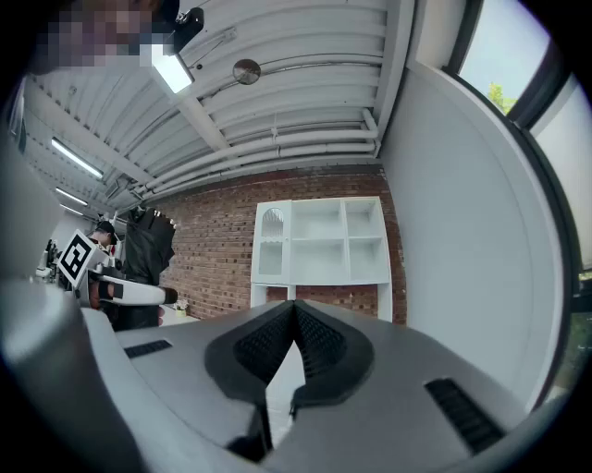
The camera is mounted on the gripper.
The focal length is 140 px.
greater camera distance (the point at (x=173, y=204), the point at (x=200, y=284)) ... the point at (x=173, y=204)
the point at (x=200, y=288)/the point at (x=259, y=299) closer to camera ... the point at (x=259, y=299)
estimated 3D distance, the point at (x=200, y=288) to the point at (x=173, y=204) ... 1.56 meters
spatial distance the point at (x=356, y=194) to the point at (x=192, y=276) ... 2.10 meters
the point at (x=257, y=283) vs the point at (x=356, y=194) farther ... the point at (x=356, y=194)
the point at (x=192, y=276) z distance from camera ... 1.43 meters
point-to-point distance the point at (x=200, y=284)–the point at (x=259, y=299) ... 0.91 meters
